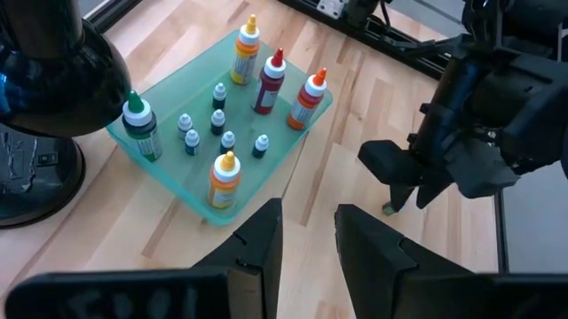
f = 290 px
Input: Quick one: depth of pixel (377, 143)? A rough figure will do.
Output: 34 cm
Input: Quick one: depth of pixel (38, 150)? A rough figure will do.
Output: 32 cm
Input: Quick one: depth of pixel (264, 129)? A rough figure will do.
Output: 45 cm
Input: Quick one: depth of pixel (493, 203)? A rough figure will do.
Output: 51 cm
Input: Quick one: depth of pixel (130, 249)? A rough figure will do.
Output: 33 cm
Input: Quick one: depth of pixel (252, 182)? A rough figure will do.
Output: 40 cm
